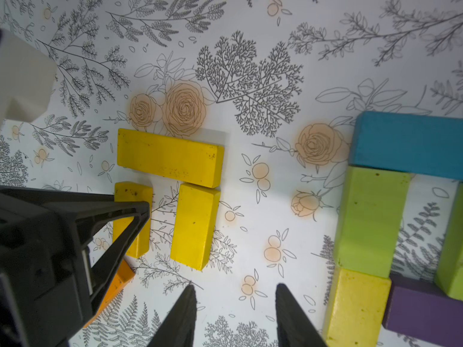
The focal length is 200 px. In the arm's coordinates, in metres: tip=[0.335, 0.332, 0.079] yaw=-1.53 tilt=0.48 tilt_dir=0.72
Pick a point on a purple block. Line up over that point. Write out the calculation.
Purple block: at (446, 316)
Spot straight below the gripper: (259, 242)
Gap right in the picture ≈ 0.109 m
Gap up in the picture ≈ -0.022 m
Picture right, in the arm's axes = (cos(yaw), sin(yaw)) = (cos(-1.53), sin(-1.53)) = (0.041, -0.999)
Picture up, in the arm's axes = (-sin(yaw), cos(yaw)) = (0.999, 0.041)
Move = gap right * picture right + gap up * picture up = 0.109 * (0.041, -0.999) + (-0.022) * (0.999, 0.041) = (-0.018, -0.110) m
New position = tip + move = (0.335, 0.332) + (-0.018, -0.110) = (0.317, 0.222) m
Length of the move = sqrt((-0.018)^2 + (-0.110)^2) = 0.111 m
Lined up before the move (within 0.02 m)? 0.111 >= 0.02, so no
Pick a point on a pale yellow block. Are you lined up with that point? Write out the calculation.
Pale yellow block: at (356, 307)
Spot straight below the gripper: (259, 242)
Gap right in the picture ≈ 0.065 m
Gap up in the picture ≈ -0.027 m
Picture right, in the arm's axes = (cos(yaw), sin(yaw)) = (cos(-1.53), sin(-1.53)) = (0.041, -0.999)
Picture up, in the arm's axes = (-sin(yaw), cos(yaw)) = (0.999, 0.041)
Move = gap right * picture right + gap up * picture up = 0.065 * (0.041, -0.999) + (-0.027) * (0.999, 0.041) = (-0.024, -0.066) m
New position = tip + move = (0.335, 0.332) + (-0.024, -0.066) = (0.311, 0.266) m
Length of the move = sqrt((-0.024)^2 + (-0.066)^2) = 0.070 m
Lined up (within 0.02 m)? 0.070 >= 0.02, so no
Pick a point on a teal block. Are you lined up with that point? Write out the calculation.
Teal block: at (436, 147)
Spot straight below the gripper: (259, 242)
Gap right in the picture ≈ 0.096 m
Gap up in the picture ≈ 0.066 m
Picture right, in the arm's axes = (cos(yaw), sin(yaw)) = (cos(-1.53), sin(-1.53)) = (0.041, -0.999)
Picture up, in the arm's axes = (-sin(yaw), cos(yaw)) = (0.999, 0.041)
Move = gap right * picture right + gap up * picture up = 0.096 * (0.041, -0.999) + 0.066 * (0.999, 0.041) = (0.070, -0.093) m
New position = tip + move = (0.335, 0.332) + (0.070, -0.093) = (0.405, 0.239) m
Length of the move = sqrt(0.070^2 + (-0.093)^2) = 0.116 m
Lined up (within 0.02 m)? 0.116 >= 0.02, so no
